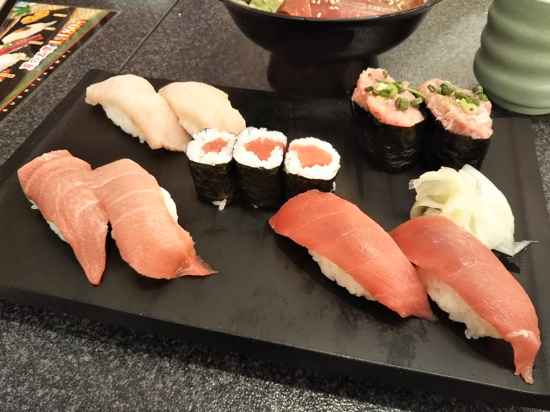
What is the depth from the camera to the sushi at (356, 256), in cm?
22.2
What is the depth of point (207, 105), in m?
0.275
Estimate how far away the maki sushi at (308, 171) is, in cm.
25.4
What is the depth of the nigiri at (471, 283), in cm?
20.6
